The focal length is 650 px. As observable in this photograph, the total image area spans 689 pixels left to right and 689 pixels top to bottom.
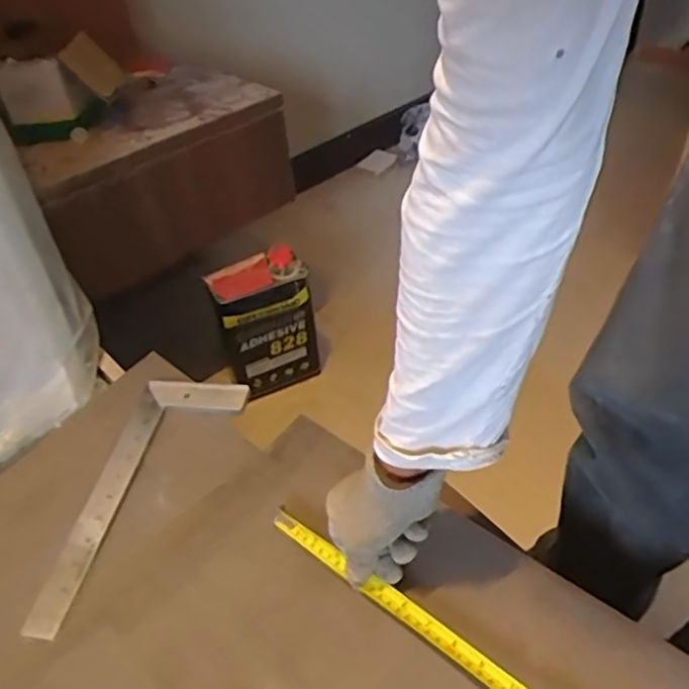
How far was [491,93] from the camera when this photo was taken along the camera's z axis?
10.98 inches

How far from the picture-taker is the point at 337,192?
1.78 m

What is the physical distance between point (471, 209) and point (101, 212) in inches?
31.30

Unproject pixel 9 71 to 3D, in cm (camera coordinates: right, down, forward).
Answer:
(-44.8, -36.5, 87.2)

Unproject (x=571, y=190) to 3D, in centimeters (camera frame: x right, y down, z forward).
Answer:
(11.3, -7.7, 32.5)

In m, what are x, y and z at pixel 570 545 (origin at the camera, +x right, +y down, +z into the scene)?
(0.239, 0.212, 0.691)

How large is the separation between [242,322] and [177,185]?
0.25 metres

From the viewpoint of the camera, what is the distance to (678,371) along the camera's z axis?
515mm

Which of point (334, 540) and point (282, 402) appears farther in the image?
point (282, 402)

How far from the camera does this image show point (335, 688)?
1.687ft

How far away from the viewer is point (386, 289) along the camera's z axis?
4.991 feet

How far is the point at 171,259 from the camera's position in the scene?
1159 millimetres

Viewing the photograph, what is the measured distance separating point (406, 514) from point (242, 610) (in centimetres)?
19.7

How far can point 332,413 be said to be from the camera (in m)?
1.30

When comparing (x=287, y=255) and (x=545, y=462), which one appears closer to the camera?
(x=545, y=462)

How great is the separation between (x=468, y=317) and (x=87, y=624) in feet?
1.54

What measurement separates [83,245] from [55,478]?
1.359ft

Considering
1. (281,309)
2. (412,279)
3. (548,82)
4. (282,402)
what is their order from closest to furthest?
(548,82) < (412,279) < (281,309) < (282,402)

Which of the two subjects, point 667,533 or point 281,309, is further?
point 281,309

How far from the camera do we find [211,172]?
106.8 centimetres

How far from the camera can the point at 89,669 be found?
1.911 feet

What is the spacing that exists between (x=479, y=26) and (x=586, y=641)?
0.47 m

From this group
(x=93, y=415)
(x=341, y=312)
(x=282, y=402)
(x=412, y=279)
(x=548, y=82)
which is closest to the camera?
(x=548, y=82)
